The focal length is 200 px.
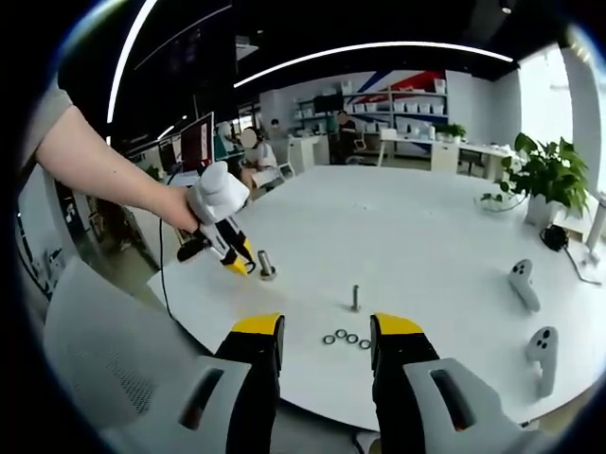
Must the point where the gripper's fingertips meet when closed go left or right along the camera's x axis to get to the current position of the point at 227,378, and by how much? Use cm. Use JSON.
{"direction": "left", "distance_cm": 4.2}

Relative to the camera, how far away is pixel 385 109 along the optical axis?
14.989 ft

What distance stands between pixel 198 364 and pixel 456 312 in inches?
14.56

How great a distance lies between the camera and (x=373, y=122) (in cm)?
490.4

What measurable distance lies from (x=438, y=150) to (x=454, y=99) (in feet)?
9.753

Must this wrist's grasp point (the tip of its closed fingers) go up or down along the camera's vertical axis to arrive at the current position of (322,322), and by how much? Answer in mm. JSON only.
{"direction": "down", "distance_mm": 100}

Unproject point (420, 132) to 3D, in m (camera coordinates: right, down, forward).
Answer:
(1.666, -1.565, 2.721)

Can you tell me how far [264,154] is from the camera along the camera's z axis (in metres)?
2.446

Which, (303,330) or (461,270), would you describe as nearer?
(303,330)

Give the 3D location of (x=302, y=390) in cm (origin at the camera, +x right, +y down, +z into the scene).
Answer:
(-2.2, 21.8, 20.4)

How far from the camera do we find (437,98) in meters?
3.691

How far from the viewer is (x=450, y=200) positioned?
650mm

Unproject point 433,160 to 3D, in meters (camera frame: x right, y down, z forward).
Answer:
(1.648, -0.983, 2.451)

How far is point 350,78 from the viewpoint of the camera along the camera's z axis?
4592mm

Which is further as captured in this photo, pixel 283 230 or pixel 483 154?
pixel 483 154

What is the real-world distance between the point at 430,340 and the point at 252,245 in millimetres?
482

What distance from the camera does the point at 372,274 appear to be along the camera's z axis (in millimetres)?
390

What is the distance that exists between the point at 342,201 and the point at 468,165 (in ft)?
13.472

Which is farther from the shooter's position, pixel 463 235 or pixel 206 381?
pixel 463 235

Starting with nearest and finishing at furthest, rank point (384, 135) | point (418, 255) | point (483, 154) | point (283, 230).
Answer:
point (418, 255), point (283, 230), point (384, 135), point (483, 154)

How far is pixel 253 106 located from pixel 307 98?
1818 mm

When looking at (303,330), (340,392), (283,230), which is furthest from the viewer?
(283,230)

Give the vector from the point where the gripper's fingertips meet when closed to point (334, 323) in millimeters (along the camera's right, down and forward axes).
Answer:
(14, 100, 175)

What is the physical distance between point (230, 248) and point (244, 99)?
7045 mm

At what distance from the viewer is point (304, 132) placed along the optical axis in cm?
537.2

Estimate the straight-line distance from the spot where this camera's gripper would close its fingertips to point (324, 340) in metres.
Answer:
0.189

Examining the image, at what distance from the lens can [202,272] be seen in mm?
449
